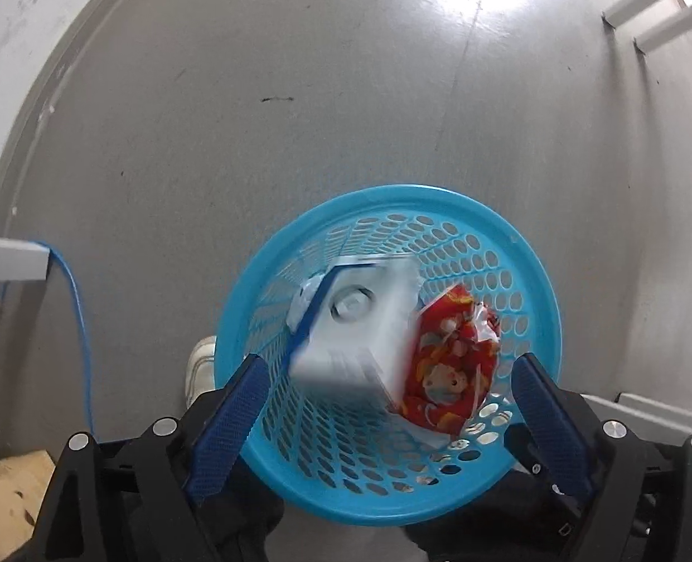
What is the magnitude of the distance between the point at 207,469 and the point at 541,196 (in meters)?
0.62

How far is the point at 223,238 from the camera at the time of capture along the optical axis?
0.45m

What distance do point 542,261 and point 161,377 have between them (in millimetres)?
643

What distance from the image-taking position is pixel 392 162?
0.49 m

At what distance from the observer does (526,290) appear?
0.860 ft

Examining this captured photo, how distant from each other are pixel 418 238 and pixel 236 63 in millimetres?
415

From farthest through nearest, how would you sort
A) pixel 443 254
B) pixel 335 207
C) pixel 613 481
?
pixel 443 254 > pixel 335 207 > pixel 613 481

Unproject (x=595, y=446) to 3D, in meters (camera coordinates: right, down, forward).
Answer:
(0.059, 0.041, 0.059)

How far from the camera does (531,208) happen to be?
20.49 inches

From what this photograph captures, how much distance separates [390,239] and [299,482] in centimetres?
23.8

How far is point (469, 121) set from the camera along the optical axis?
504 mm

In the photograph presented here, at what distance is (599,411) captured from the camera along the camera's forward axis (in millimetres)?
468

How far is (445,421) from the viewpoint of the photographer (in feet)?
0.96

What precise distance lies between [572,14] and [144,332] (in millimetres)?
1183

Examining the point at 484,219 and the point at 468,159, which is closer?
the point at 484,219

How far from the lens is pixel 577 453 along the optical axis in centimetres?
6.1

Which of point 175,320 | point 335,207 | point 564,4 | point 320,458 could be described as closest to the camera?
point 335,207

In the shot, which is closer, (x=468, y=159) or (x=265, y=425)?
(x=265, y=425)

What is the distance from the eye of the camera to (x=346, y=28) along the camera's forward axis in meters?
0.47

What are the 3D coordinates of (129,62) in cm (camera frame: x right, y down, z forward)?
(-39.6, -37.0, 41.9)

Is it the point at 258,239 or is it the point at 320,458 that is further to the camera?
the point at 258,239

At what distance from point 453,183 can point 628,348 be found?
0.56 metres

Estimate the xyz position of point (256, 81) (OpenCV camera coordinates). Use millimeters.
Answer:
(-147, -305, 455)
